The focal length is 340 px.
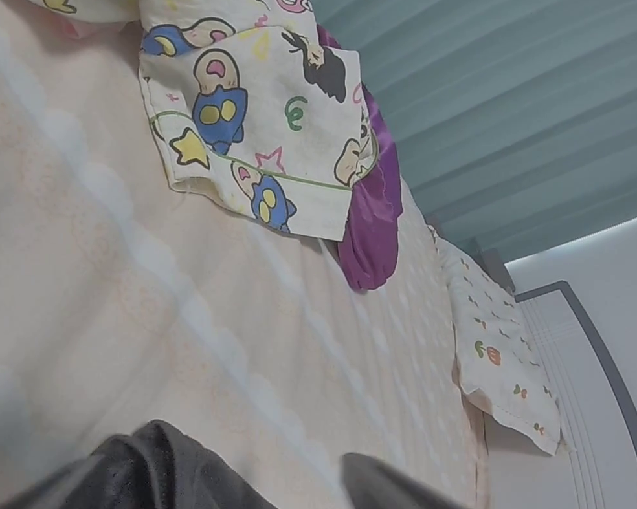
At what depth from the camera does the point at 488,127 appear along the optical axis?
137.7cm

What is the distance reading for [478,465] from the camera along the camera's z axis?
30.02 inches

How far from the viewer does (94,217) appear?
0.100 m

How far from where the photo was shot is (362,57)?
1333 millimetres

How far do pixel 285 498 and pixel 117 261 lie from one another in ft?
0.432

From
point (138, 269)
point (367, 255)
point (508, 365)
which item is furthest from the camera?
point (508, 365)

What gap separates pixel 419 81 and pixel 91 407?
1553 millimetres

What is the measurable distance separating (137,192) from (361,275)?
209mm

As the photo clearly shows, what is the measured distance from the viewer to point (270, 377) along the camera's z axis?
15.8cm

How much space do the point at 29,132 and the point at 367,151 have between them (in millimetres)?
237

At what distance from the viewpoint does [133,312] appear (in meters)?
0.102

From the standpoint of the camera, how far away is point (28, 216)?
7.8 centimetres

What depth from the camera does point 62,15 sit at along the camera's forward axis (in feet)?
0.350

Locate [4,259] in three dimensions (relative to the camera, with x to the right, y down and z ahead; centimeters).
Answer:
(-8.6, -0.1, 6.7)

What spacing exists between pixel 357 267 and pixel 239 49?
19.0 cm

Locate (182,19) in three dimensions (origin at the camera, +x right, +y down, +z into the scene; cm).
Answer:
(-5.7, -11.5, 13.6)

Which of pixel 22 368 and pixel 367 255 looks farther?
pixel 367 255

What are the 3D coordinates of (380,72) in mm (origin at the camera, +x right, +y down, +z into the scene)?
(282, -744, 1350)

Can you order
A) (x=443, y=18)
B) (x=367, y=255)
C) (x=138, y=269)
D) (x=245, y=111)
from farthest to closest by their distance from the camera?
(x=443, y=18), (x=367, y=255), (x=245, y=111), (x=138, y=269)

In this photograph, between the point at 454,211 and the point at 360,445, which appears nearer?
the point at 360,445

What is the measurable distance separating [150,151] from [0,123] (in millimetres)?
69

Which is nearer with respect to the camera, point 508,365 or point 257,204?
point 257,204

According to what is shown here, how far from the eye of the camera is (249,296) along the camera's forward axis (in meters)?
0.165
